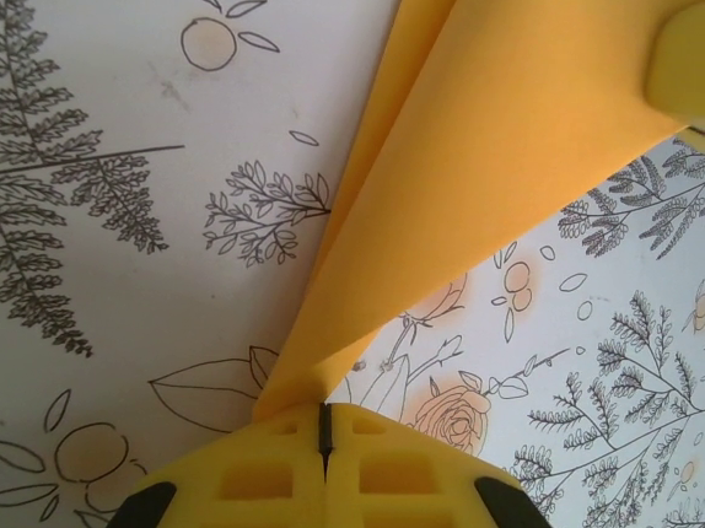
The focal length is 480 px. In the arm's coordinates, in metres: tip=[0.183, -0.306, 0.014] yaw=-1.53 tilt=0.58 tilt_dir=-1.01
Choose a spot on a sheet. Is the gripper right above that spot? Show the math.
Sheet: at (111, 294)
Going straight down, the gripper lands at: (319, 420)
Offset right in the image ≈ -0.036 m
Offset up in the image ≈ 0.031 m
Image right, in the arm's axes = (cos(yaw), sin(yaw)) = (cos(-1.53), sin(-1.53)) = (0.041, -0.999)
Image up, in the arm's axes = (-sin(yaw), cos(yaw)) = (0.999, 0.041)
Move = offset right * image right + offset up * image up = -0.036 * (0.041, -0.999) + 0.031 * (0.999, 0.041) = (0.029, 0.037) m
New position = tip + move = (0.183, -0.306) + (0.029, 0.037) = (0.212, -0.269) m
Distance to move = sqrt(0.029^2 + 0.037^2) = 0.047 m
Lined up (within 0.02 m)? 0.047 >= 0.02, so no
